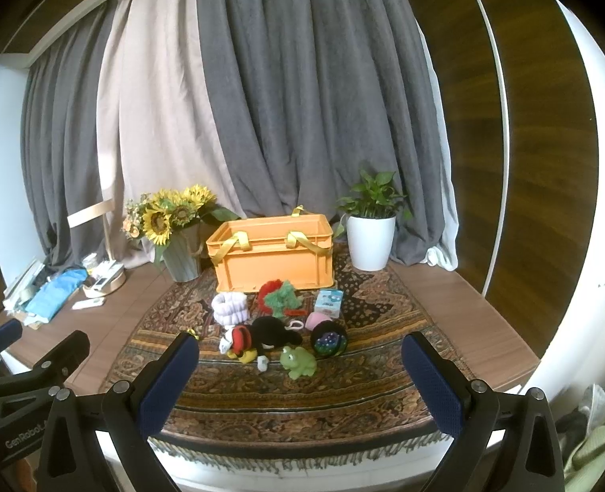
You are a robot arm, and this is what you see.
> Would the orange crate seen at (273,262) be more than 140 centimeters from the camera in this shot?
no
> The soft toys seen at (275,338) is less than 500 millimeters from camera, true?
yes
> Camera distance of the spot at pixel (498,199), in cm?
42.8 centimeters, roughly.
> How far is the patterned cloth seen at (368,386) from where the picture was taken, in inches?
It's about 12.8 inches away.
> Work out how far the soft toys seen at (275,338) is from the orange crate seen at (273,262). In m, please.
approx 0.209 meters
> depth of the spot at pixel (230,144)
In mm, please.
Approximately 706 millimeters.
